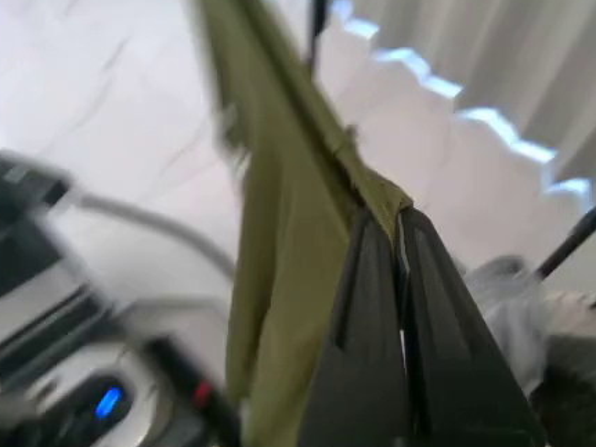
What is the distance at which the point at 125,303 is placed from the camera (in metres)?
1.14

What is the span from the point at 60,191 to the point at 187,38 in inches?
30.51

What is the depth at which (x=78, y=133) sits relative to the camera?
142.5 centimetres

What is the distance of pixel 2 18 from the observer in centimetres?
169.5

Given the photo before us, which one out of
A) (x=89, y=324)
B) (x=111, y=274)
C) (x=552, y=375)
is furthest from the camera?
(x=111, y=274)

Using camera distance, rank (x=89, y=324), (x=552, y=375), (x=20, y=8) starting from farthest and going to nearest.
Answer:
(x=20, y=8) > (x=552, y=375) > (x=89, y=324)

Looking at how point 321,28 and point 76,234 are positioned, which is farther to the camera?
point 76,234

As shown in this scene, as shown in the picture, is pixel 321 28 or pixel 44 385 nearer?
pixel 44 385

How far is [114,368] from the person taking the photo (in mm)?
557

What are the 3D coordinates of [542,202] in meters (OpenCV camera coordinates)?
(0.790, -0.068, 1.364)

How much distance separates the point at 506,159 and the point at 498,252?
0.38 metres

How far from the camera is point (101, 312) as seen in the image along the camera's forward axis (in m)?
0.60

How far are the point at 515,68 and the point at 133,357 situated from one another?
1.38 meters

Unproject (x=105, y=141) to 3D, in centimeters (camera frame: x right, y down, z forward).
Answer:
(-56.7, -24.3, 141.5)

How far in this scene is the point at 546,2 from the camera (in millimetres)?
1194

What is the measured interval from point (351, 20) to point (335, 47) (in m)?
0.18

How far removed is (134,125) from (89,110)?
0.15 meters

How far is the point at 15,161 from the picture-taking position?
4.382 ft

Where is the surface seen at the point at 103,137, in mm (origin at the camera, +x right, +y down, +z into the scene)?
(-578, -257, 1423)

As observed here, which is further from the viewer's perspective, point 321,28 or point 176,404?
point 321,28

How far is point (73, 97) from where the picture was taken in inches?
59.56

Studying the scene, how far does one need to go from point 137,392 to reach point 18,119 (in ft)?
3.98

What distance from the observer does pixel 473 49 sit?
4.744 ft
